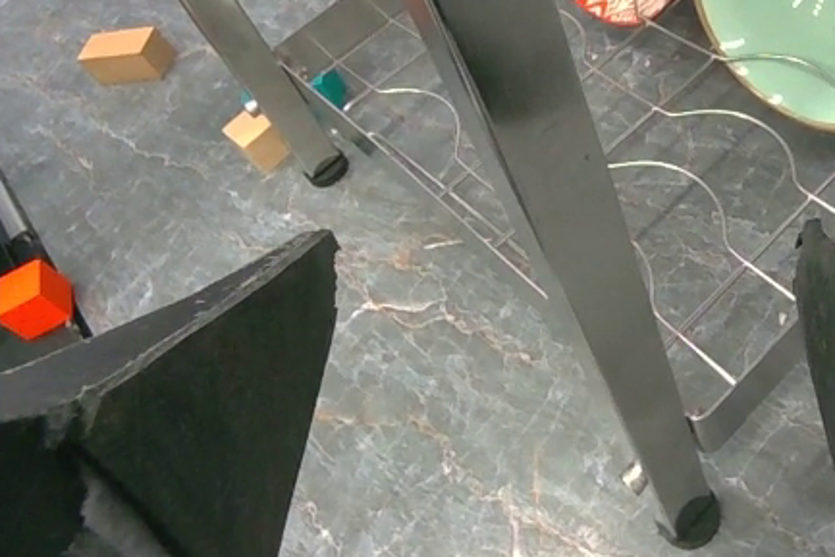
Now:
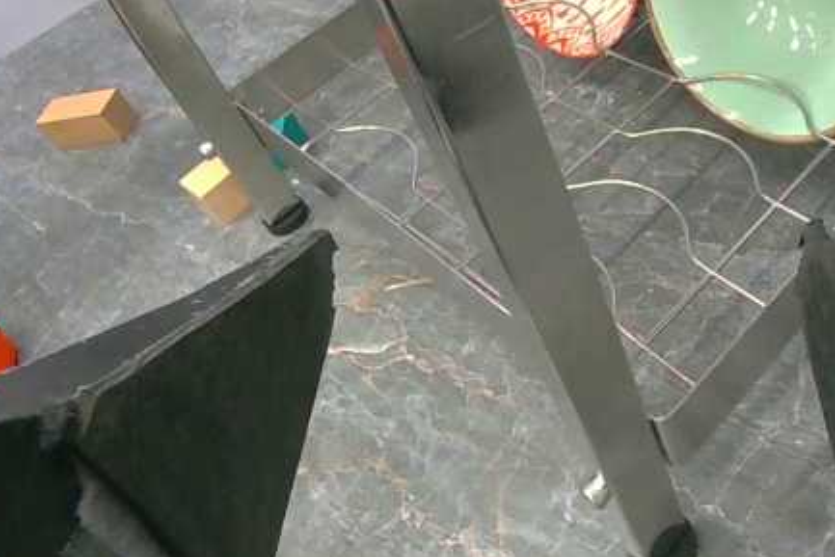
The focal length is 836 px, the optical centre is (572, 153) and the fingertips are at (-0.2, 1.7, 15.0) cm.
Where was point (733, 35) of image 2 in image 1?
[778, 17]
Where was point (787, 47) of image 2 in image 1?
[832, 32]
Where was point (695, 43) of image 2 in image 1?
[739, 23]
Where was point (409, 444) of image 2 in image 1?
[450, 402]
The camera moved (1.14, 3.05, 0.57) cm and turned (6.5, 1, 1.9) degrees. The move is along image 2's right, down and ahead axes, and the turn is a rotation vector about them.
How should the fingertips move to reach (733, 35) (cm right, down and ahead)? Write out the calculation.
Match in image 1: (778, 17)
Lens distortion: small
Corrected for the turn = (778, 17) rotated by (-6.5, -1, -1.9) degrees = (757, 107)
Shift in y = 107 − 35 = 72 px
Pixels from centre = 107 − 153 = -46 px
Depth = (focal length × move down − pixels from centre × move ahead) / shift = (836 × 3.05 − (-46) × 0.57) / 72 = (2549.8 − (-26.22)) / 72 = 2576.02 / 72 = 35.8 cm
Right of the camera = (x − centre x) × depth / focal length = (733 − 572) × 35.8 / 836 = 6.9 cm
Down from the camera = (y − centre y) × depth / focal length = (35 − 153) × 35.8 / 836 = -5.1 cm
Offset = (right, down, depth) − fingertips = (6.9, -5.1, 35.8) − (-0.2, 1.7, 15.0) = (7.1, -6.8, 20.8) cm
Is that point where the fingertips would close? no
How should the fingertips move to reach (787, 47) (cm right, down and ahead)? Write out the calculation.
Match in image 1: (832, 32)
Lens distortion: small
Corrected for the turn = (832, 32) rotated by (-6.5, -1, -1.9) degrees = (811, 120)
Shift in y = 120 − 47 = 73 px
Pixels from centre = 120 − 153 = -33 px
Depth = (focal length × move down − pixels from centre × move ahead) / shift = (836 × 3.05 − (-33) × 0.57) / 73 = (2549.8 − (-18.81)) / 73 = 2568.61 / 73 = 35.2 cm
Right of the camera = (x − centre x) × depth / focal length = (787 − 572) × 35.2 / 836 = 9.1 cm
Down from the camera = (y − centre y) × depth / focal length = (47 − 153) × 35.2 / 836 = -4.5 cm
Offset = (right, down, depth) − fingertips = (9.1, -4.5, 35.2) − (-0.2, 1.7, 15.0) = (9.3, -6.2, 20.2) cm
Is that point where the fingertips would close? no
